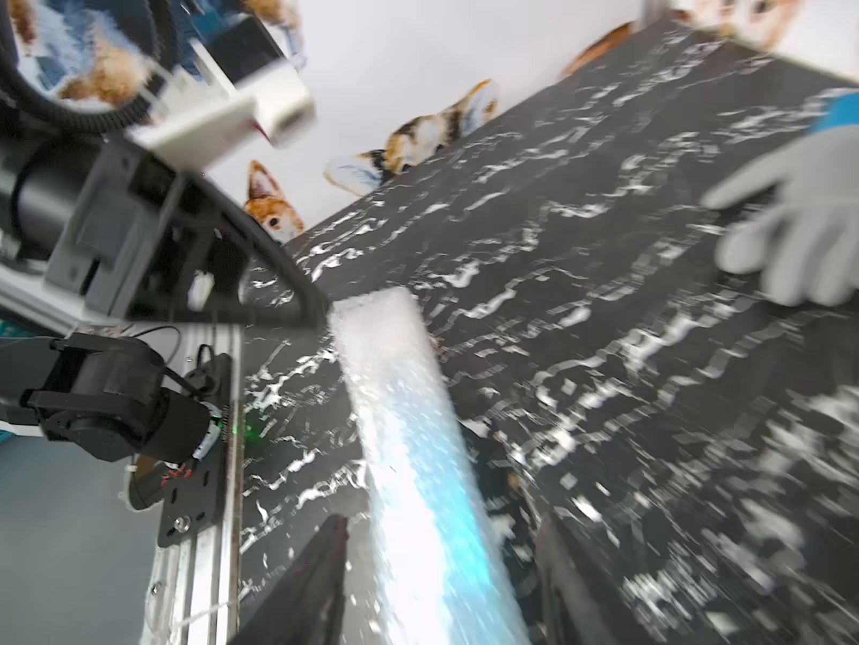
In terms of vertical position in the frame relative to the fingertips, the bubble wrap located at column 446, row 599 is further down.
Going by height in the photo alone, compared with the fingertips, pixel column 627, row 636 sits lower.
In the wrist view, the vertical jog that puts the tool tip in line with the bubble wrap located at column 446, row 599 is 12.8 cm down.
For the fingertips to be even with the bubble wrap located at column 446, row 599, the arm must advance 5.5 cm.
